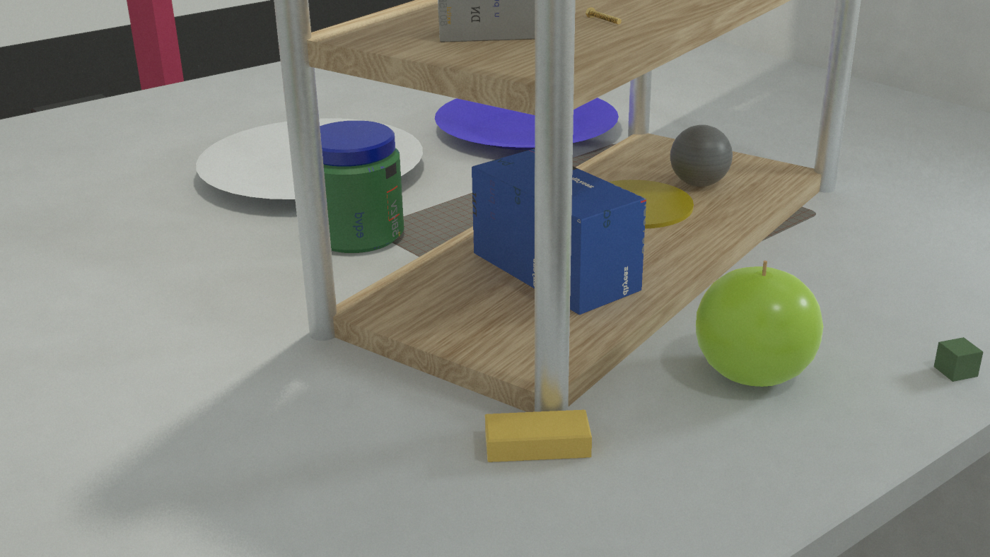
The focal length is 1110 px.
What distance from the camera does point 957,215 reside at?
1.004 meters

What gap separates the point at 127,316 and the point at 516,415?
344 mm

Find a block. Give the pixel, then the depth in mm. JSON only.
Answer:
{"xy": [537, 435], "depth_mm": 681}

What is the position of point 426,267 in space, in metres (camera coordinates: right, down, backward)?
(-0.055, -0.009, -0.889)

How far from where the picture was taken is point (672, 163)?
101.6 cm

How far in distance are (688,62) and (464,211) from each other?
551mm

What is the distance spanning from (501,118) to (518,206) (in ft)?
1.417

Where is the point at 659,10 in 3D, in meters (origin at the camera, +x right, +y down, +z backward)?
(0.116, -0.188, -0.778)

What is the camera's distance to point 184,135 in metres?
1.229

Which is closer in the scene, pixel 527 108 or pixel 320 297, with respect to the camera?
pixel 527 108

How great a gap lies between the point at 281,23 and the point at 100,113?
0.669 meters

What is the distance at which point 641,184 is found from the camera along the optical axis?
1.026 m

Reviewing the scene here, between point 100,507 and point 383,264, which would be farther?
point 383,264

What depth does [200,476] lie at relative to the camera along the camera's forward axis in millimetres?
679

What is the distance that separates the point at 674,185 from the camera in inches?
40.65

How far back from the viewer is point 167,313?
2.834 feet

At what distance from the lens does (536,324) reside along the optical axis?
0.686m

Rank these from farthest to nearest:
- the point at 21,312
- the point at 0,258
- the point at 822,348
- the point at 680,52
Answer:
the point at 0,258 > the point at 21,312 > the point at 822,348 > the point at 680,52
